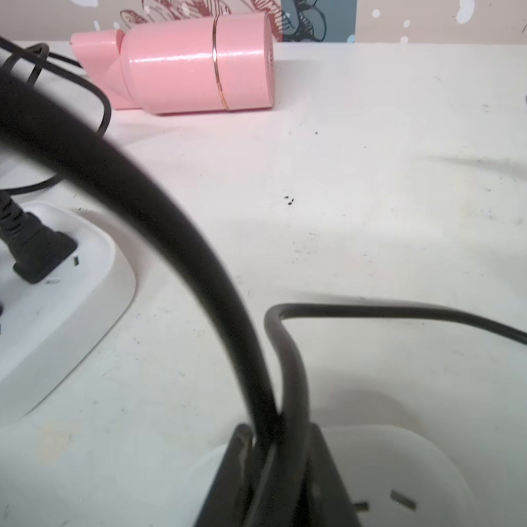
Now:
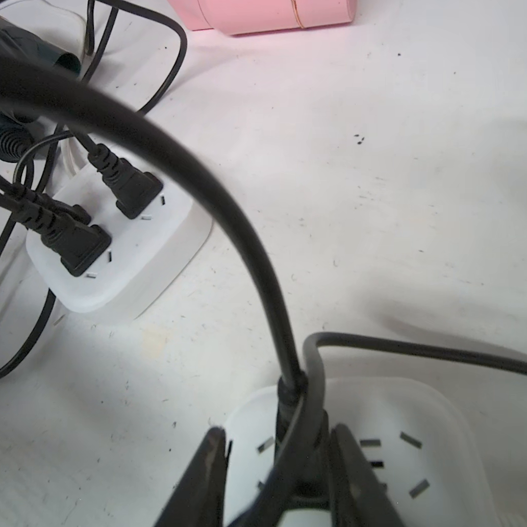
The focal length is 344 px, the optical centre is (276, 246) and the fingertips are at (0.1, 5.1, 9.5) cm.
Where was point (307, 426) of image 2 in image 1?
[291, 466]
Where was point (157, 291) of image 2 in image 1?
[62, 373]
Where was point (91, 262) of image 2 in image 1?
out of view
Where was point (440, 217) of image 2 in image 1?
[374, 264]
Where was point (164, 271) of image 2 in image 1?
[72, 345]
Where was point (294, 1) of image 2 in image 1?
[220, 84]
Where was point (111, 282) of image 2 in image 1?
out of view
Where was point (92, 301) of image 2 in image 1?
out of view
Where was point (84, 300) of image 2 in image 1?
out of view
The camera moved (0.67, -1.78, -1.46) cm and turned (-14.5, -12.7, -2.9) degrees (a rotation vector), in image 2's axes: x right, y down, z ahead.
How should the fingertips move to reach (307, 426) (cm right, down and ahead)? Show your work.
Match in image 1: (291, 466)
Lens distortion: small
Without the rotation = (291, 466) rotated by (14.5, 12.7, 2.9) degrees = (355, 365)
Shift in y = 365 − 426 = -61 px
Pixels from centre = 365 − 246 = 119 px
Depth = (focal length × move down − pixels from centre × move ahead) / shift = (344 × (-1.78) − 119 × (-1.46)) / (-61) = (-612.32 − (-173.74)) / (-61) = -438.58 / (-61) = 7.2 cm
Right of the camera ≈ 0.6 cm
Down from the camera ≈ 3.5 cm
Offset = (right, down, depth) − fingertips = (0.6, 3.5, 7.2) − (0.1, 5.1, 9.5) = (0.5, -1.6, -2.3) cm
Between the fingers? no
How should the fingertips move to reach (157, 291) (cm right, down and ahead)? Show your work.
Match in image 1: (62, 373)
Lens distortion: small, but non-square pixels can throw off triangulation
Depth by eye ≈ 20.0 cm
Right of the camera = (x − centre x) × depth / focal length = (157 − 276) × 20.0 / 344 = -6.9 cm
Down from the camera = (y − centre y) × depth / focal length = (291 − 246) × 20.0 / 344 = 2.6 cm
Offset = (right, down, depth) − fingertips = (-6.9, 2.6, 20.0) − (0.1, 5.1, 9.5) = (-7.0, -2.5, 10.5) cm
Between the fingers? no
